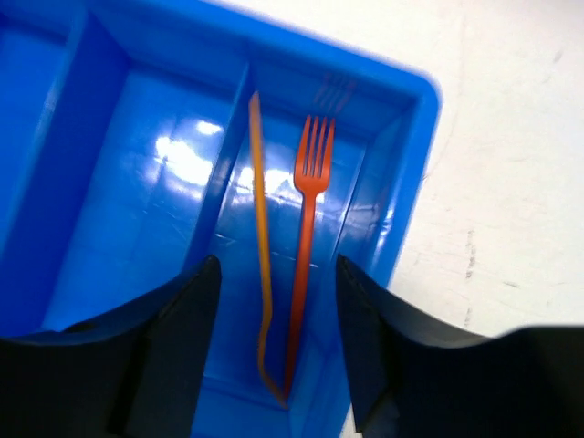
Tell me the along-axis distance from the gripper's tips to the orange fork at (313, 163). Answer in centimeters.
=> 9.2 cm
would 3.5 cm of forward travel leave the gripper short of the blue tray at (129, 184)
Answer yes or no.
=> yes
Estimate the left/right move needed to align the gripper with the blue tray at (129, 184). Answer in centimeters.
=> left: 9.7 cm
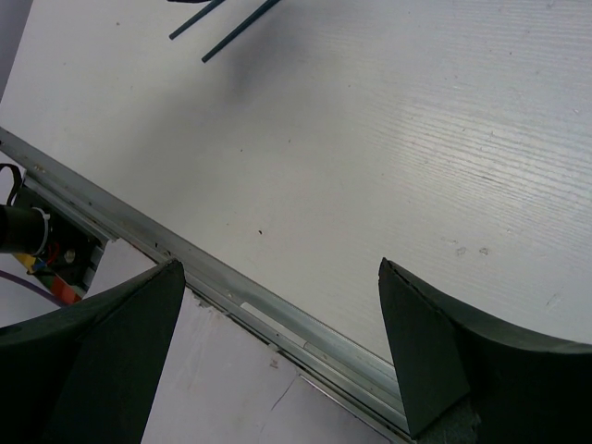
Tell me the along-axis distance from the gripper's tips to the dark stick at (208, 55). Answer in centimeters.
=> 31.4 cm
Estimate the left/right move needed to align the gripper with the dark stick at (208, 55). Answer in centimeters.
=> left: 9.2 cm
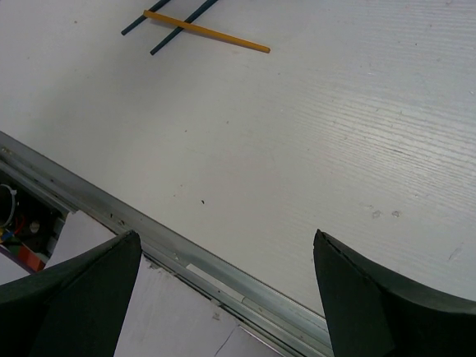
Tell me the along-axis distance from the gripper's tips to the orange stick at (150, 14). Answer in centimeters.
=> 36.1 cm
Estimate the left/right move needed to align the gripper with the thin dark blue stick at (159, 47). Answer in centimeters.
=> left: 9.8 cm
